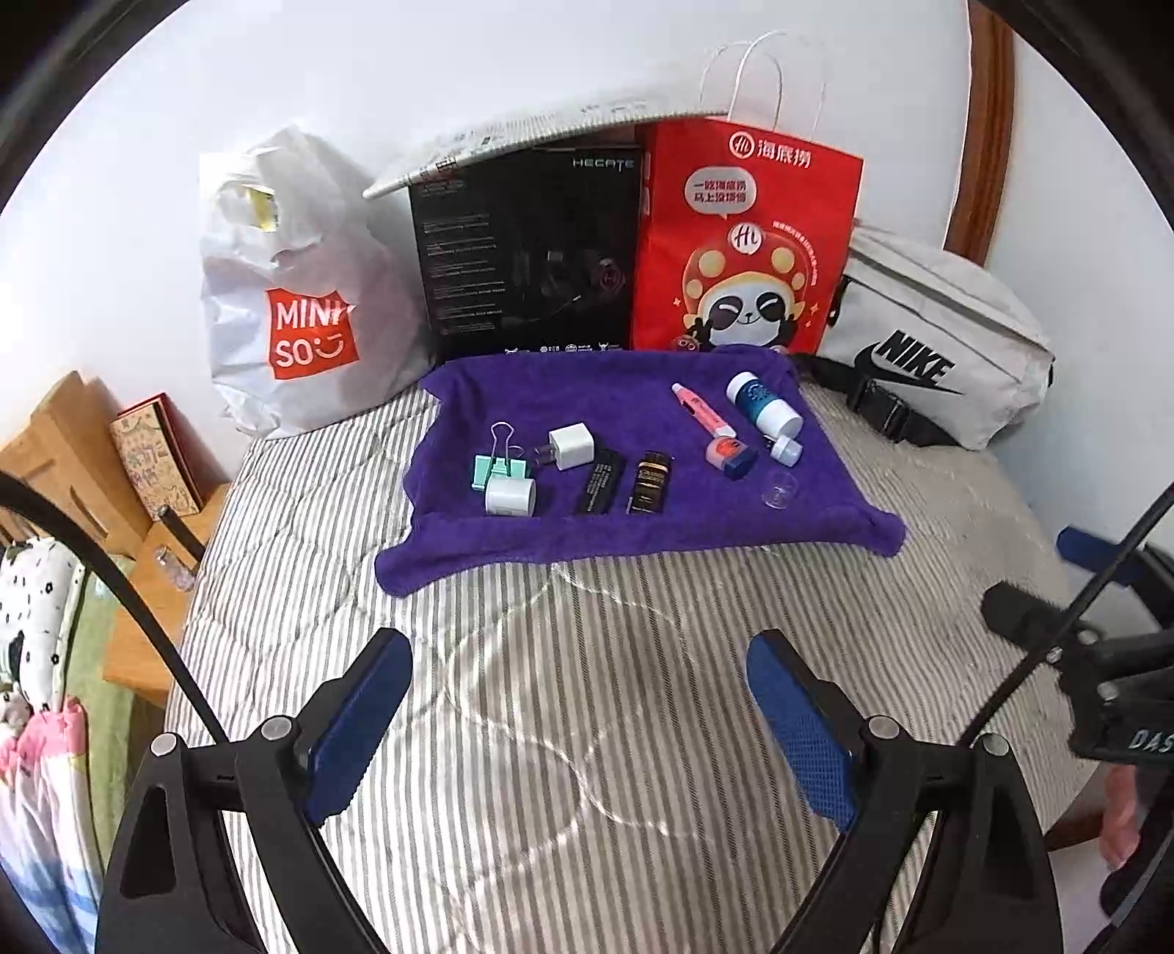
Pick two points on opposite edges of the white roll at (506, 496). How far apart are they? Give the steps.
Real size ~ 3.6 cm
Opposite edges: (485, 495), (535, 498)
Size in pixels = sqrt((535 - 485)**2 + (498 - 495)**2) = 50 px
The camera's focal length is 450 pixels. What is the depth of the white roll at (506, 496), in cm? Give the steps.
Distance from the camera = focal length * real size / size in pixels = 450 * 3.6 / 50 = 32.4 cm
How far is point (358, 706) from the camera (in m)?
0.080
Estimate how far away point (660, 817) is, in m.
0.202
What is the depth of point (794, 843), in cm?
18.3
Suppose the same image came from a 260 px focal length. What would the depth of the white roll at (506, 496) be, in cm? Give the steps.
Distance from the camera = focal length * real size / size in pixels = 260 * 3.6 / 50 = 18.7 cm
